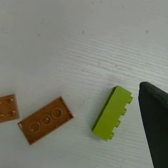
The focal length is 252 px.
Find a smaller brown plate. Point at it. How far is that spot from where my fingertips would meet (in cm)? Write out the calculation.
Where the fingertips would meet: pixel (66, 88), depth ≈ 14.9 cm
Smaller brown plate: pixel (5, 108), depth ≈ 31.4 cm
Ahead = object depth − fingertip depth = 31.4 − 14.9 = 16.5 cm
Right of the fingertips ≈ -8.2 cm
Down from the fingertips ≈ 4.7 cm
Total distance = √(ahead² + right² + down²) = √(16.5² + (-8.2)² + 4.7²) = 19.0 cm
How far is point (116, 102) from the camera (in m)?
0.295
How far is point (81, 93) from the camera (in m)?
0.326
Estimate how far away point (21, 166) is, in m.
0.309
